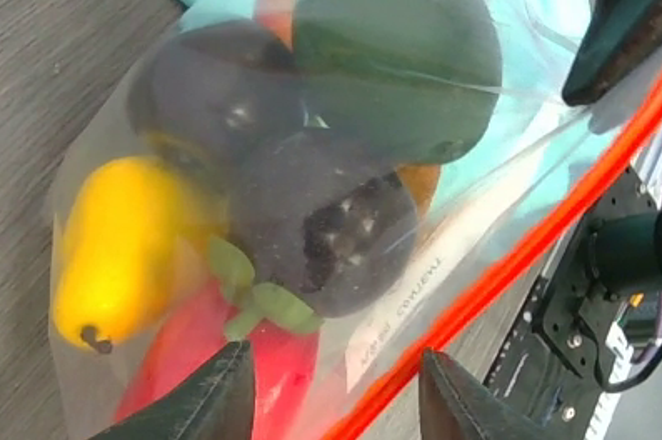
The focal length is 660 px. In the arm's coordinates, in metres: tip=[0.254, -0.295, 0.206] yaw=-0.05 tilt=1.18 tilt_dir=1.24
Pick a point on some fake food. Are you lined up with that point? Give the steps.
Fake food: pixel (294, 164)
Going straight down, the gripper lands at: (106, 388)
Error right in the picture ≈ 0.014 m
Error up in the picture ≈ 0.065 m
Picture right, in the arm's axes = (cos(yaw), sin(yaw)) = (cos(-0.05), sin(-0.05)) = (0.999, -0.050)
Picture up, in the arm's axes = (-sin(yaw), cos(yaw)) = (0.050, 0.999)
Move = error right * picture right + error up * picture up = 0.014 * (0.999, -0.050) + 0.065 * (0.050, 0.999) = (0.017, 0.064) m
Goal = tip + move = (0.254, -0.295) + (0.017, 0.064) = (0.271, -0.231) m
Distance to move = sqrt(0.017^2 + 0.064^2) = 0.066 m
Lined up (within 0.02 m)? 0.066 >= 0.02, so no
